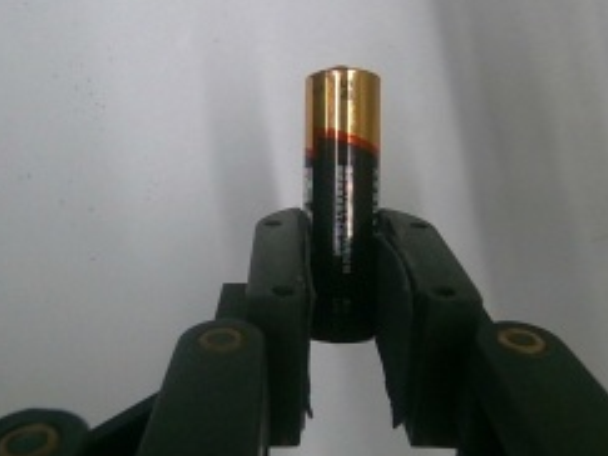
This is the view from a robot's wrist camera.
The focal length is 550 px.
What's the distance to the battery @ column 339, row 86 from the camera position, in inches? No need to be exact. 4 in
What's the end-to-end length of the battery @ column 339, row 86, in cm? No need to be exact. 5 cm
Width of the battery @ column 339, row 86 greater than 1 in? No
